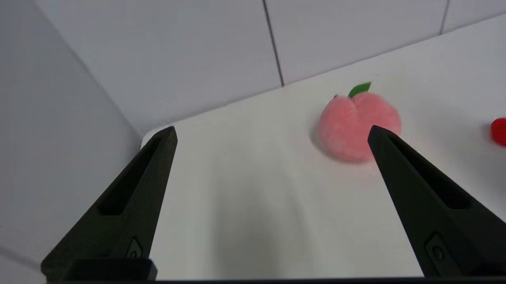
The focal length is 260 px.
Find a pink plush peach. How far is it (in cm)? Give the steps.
Pixel: (350, 114)
Edges: (328, 150), (384, 99)
Span in the image = sqrt((384 - 328)**2 + (150 - 99)**2) = 76 px
Actual span ~ 11.0 cm
Depth = focal length * actual span / span in the image = 260 * 11.0 / 76 = 37.6 cm
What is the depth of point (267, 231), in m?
0.372
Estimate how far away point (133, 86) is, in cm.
58.4
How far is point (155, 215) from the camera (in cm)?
9.2
